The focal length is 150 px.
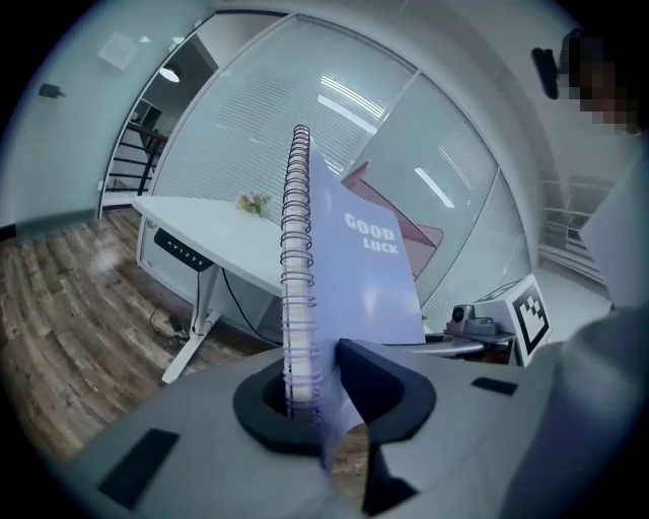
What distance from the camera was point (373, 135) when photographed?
708 mm

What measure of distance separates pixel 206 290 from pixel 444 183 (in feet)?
4.872

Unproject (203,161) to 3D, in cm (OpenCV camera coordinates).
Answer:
(-70.8, -58.0, 64.7)

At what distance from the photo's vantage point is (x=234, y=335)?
0.903 metres

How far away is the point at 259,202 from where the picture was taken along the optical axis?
0.670 metres

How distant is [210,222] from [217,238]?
0.294ft

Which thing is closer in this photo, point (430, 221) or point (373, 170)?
point (373, 170)

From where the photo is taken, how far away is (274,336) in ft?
3.402

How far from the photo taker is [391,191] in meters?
0.817

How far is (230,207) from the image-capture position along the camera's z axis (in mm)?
572

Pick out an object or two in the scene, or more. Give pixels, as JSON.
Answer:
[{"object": "notebook", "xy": [349, 280]}]

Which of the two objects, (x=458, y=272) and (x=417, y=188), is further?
(x=458, y=272)

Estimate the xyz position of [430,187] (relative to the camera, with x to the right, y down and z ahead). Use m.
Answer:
(0.679, -0.491, 0.828)

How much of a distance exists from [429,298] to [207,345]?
1600 mm

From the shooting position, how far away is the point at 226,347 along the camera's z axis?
0.788 metres

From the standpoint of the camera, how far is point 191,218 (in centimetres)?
28.3

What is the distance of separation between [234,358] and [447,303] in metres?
1.709

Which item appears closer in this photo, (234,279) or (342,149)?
(342,149)
